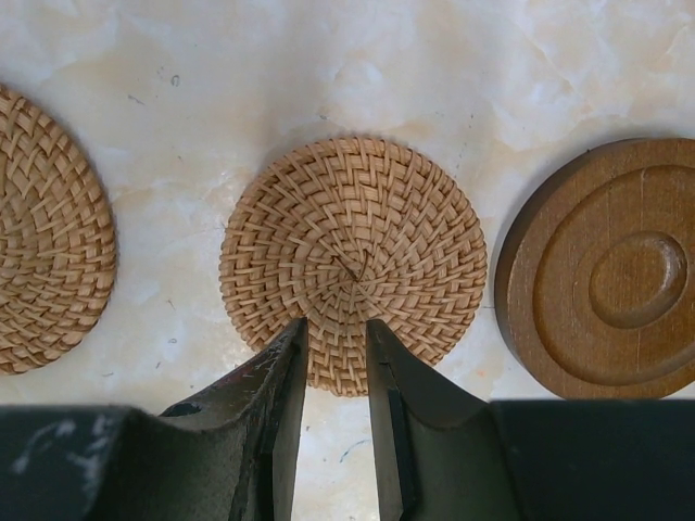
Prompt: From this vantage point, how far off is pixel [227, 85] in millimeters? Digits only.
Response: 139

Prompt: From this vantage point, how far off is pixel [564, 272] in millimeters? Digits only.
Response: 160

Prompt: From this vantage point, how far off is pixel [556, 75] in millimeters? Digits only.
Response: 148

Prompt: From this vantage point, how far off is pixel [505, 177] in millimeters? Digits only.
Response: 157

